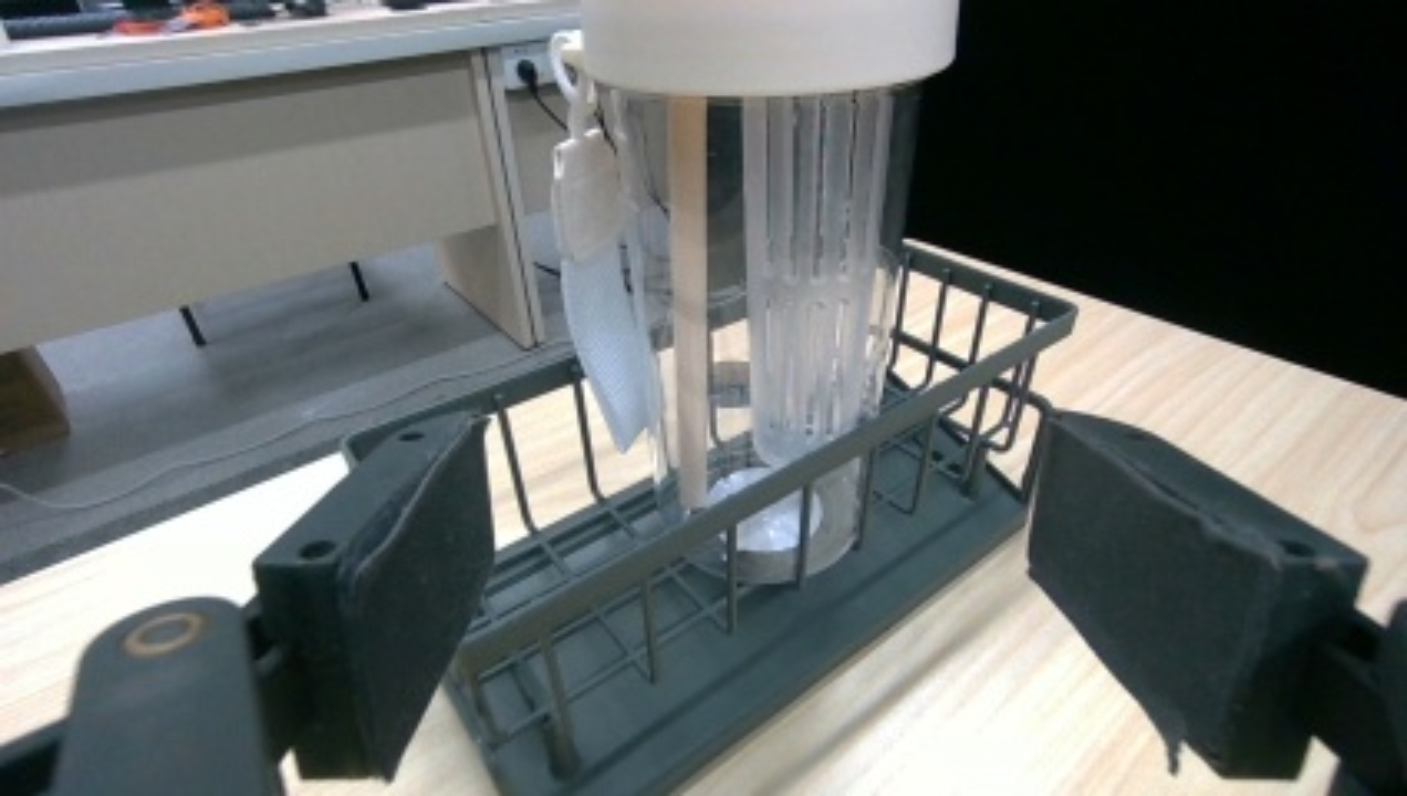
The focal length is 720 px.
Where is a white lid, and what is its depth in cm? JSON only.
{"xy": [701, 48], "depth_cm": 13.6}
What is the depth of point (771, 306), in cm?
16.6
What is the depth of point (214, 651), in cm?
5.8
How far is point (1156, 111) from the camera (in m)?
0.681
